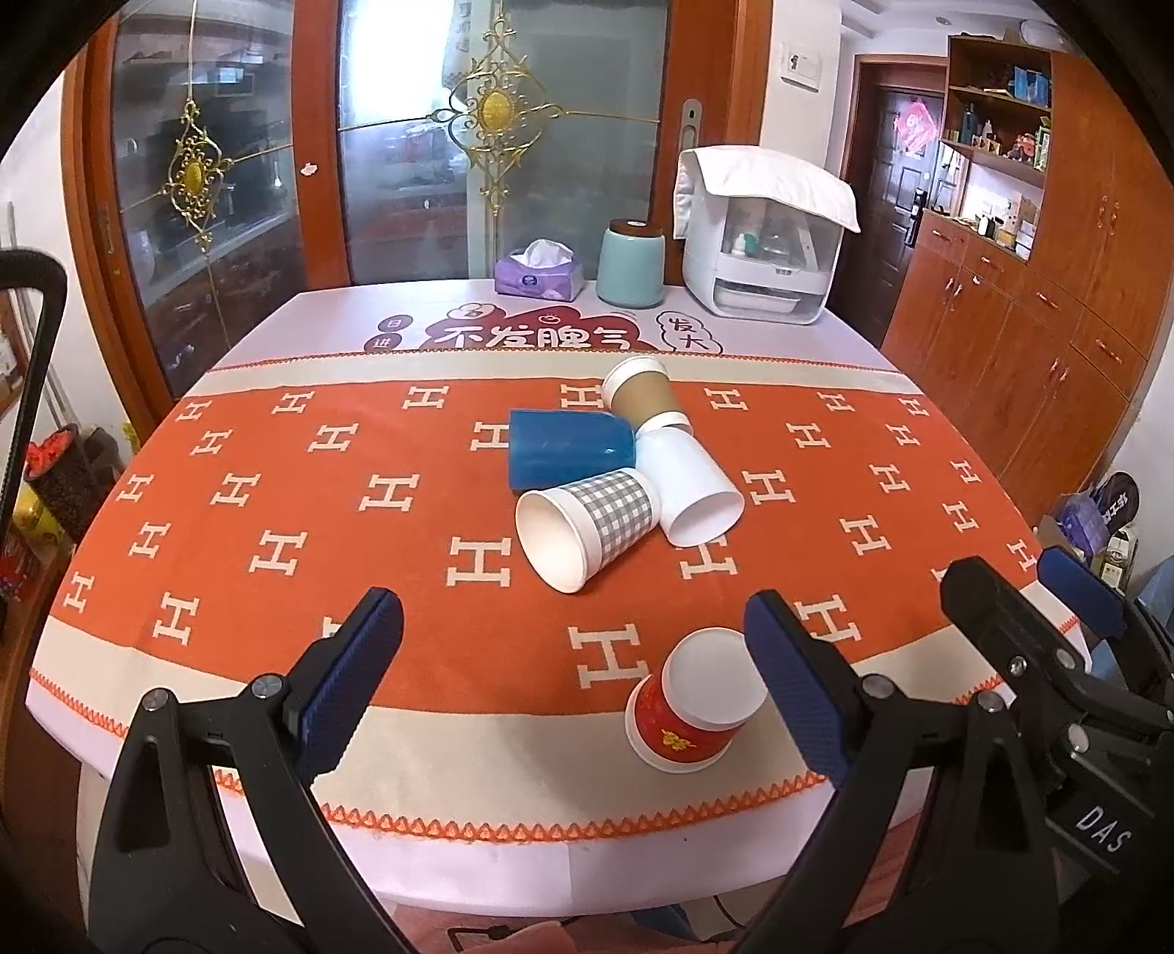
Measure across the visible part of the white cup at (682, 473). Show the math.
Physical size ≈ 10.1 cm
Edges: (660, 428), (715, 538)
Size in pixels = √((715 − 660)² + (538 − 428)²) = 123 px
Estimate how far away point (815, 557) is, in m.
0.342
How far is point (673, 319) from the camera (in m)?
0.698
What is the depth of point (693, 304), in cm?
75.8
